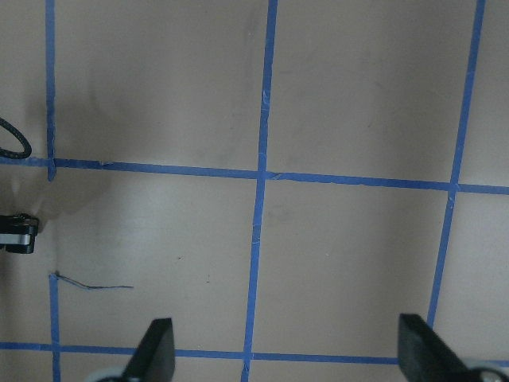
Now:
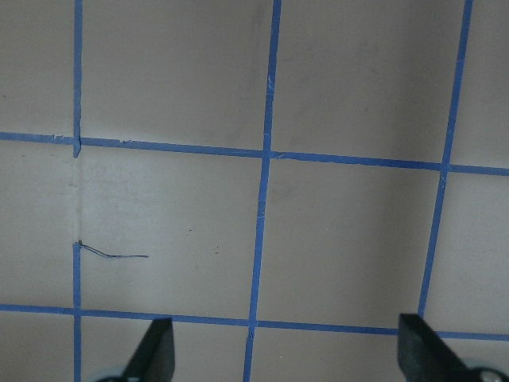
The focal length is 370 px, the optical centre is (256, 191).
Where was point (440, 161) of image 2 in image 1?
[448, 180]
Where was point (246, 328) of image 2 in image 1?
[241, 361]
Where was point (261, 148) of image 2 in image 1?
[255, 168]
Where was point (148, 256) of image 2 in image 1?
[133, 287]
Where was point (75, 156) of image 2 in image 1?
[49, 179]
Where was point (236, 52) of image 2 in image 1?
[227, 64]
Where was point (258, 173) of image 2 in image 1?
[252, 196]
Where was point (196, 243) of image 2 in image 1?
[186, 271]
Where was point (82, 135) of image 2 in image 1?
[57, 156]
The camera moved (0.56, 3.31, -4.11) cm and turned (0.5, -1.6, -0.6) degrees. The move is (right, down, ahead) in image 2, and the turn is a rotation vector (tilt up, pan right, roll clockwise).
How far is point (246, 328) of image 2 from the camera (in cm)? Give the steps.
Match in image 1: (241, 361)
Lens distortion: small
Corrected for the turn = (241, 361) rotated by (-0.5, 1.6, 0.6) degrees = (249, 365)
Parallax in y = 365 - 328 = 37 px
Pixels from centre = 365 - 191 = 174 px
Depth = (focal length * move down - pixels from centre * move ahead) / parallax = (370 * 3.31 - 174 * (-4.11)) / 37 = (1224.7 - (-715.14)) / 37 = 1939.84 / 37 = 52.4 cm
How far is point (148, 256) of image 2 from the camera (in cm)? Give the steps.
Match in image 1: (133, 287)
Lens distortion: small
Corrected for the turn = (133, 287) rotated by (-0.5, 1.6, 0.6) degrees = (143, 288)
Parallax in y = 288 - 256 = 32 px
Pixels from centre = 288 - 191 = 97 px
Depth = (focal length * move down - pixels from centre * move ahead) / parallax = (370 * 3.31 - 97 * (-4.11)) / 32 = (1224.7 - (-398.67)) / 32 = 1623.37 / 32 = 50.7 cm
